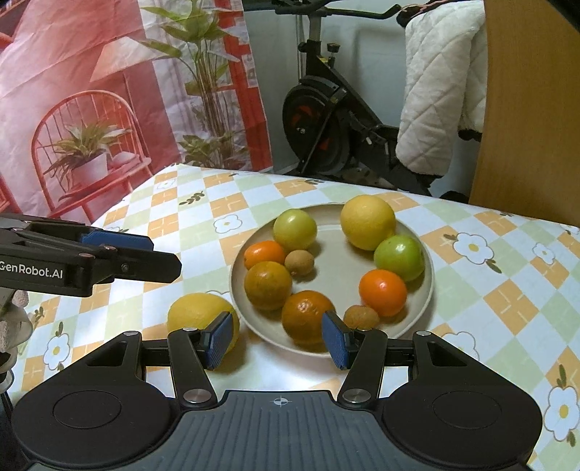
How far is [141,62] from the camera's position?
65.3cm

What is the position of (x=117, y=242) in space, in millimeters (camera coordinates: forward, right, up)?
(181, -123, 8)

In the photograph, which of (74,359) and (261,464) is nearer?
(261,464)

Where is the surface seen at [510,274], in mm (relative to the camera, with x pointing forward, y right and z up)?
(222, 262, -24)

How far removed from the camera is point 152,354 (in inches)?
3.34

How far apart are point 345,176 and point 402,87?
1.820 feet

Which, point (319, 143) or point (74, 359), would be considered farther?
point (319, 143)

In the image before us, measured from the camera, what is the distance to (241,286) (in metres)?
0.264

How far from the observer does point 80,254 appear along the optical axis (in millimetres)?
98

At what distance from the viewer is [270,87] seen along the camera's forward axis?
1.269 meters

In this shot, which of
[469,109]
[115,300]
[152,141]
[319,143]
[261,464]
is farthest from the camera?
[319,143]

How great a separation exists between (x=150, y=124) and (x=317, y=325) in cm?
93.2

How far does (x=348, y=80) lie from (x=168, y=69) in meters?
0.891

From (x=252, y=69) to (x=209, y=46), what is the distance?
20.6cm

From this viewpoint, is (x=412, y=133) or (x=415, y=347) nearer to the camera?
(x=415, y=347)

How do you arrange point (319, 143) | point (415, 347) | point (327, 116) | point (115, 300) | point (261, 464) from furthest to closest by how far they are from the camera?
point (319, 143), point (327, 116), point (115, 300), point (415, 347), point (261, 464)

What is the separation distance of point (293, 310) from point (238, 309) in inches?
2.08

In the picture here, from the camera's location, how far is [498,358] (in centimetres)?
16.4

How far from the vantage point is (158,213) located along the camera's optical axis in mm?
437

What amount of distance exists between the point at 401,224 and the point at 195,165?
0.904 metres

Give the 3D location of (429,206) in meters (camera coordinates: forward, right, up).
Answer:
(0.337, 0.214, 0.067)

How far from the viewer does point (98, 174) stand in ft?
2.548

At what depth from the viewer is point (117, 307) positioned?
0.942 feet
